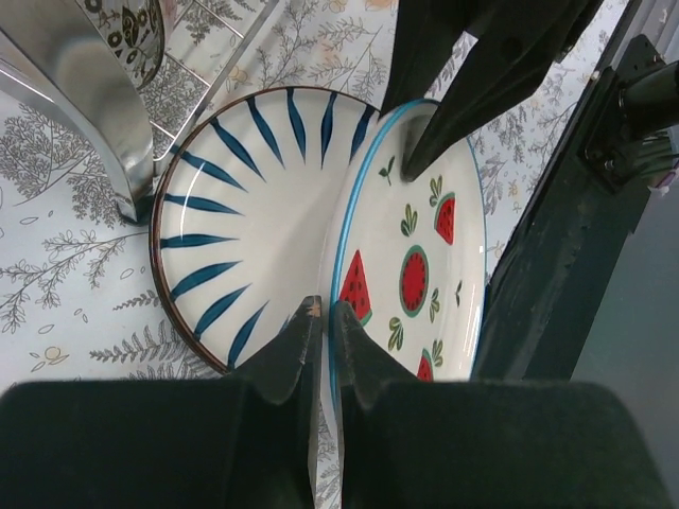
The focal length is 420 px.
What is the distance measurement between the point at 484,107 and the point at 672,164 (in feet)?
1.47

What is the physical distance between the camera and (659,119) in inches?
16.80

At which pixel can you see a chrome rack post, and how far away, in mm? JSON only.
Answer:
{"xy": [97, 95], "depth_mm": 112}

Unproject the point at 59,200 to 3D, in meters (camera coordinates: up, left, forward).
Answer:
(0.034, 0.159, 0.241)

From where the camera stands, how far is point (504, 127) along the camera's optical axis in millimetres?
389

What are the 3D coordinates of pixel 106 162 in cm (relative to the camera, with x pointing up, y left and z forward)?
(3.4, 8.1, 14.8)

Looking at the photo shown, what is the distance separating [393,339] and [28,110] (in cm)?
24.6

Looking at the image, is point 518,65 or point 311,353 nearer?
point 311,353

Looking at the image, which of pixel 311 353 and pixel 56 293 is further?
pixel 56 293

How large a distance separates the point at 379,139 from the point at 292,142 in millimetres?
120

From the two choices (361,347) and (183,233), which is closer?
(361,347)

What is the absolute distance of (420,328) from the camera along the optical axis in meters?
0.25

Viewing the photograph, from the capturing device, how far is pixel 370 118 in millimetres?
297

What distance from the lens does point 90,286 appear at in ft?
0.80

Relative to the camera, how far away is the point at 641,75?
0.47 metres

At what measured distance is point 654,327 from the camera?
46.1 cm

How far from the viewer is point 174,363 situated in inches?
10.21

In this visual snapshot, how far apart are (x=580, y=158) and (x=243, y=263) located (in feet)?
1.22
